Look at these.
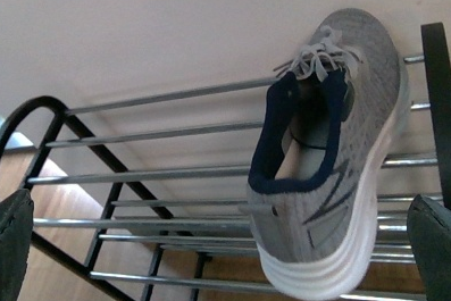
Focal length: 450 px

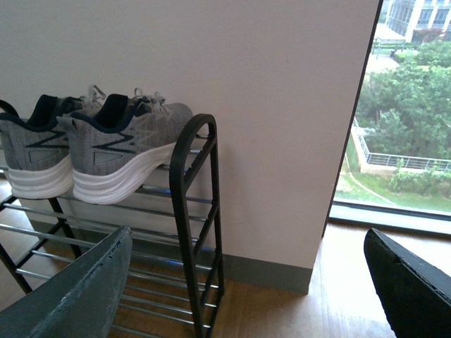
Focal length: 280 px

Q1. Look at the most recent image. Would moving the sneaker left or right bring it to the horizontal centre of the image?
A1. right

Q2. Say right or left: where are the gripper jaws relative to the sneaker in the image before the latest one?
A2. left

